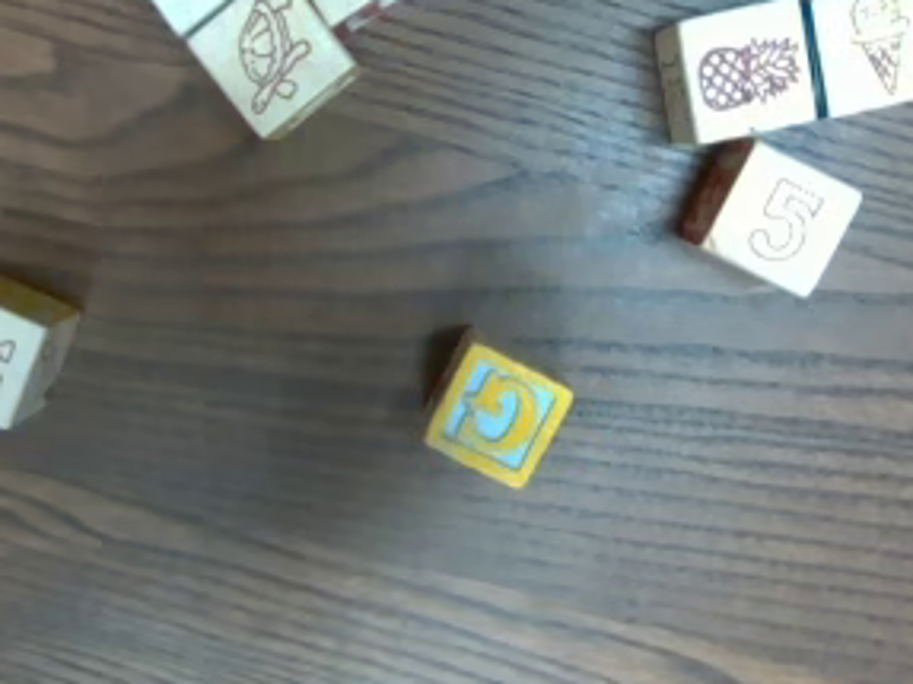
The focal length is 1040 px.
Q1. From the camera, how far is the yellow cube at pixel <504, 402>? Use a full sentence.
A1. The yellow cube at pixel <504, 402> appears at a camera distance of 265mm.

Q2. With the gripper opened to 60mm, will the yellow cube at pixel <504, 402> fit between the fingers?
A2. Yes.

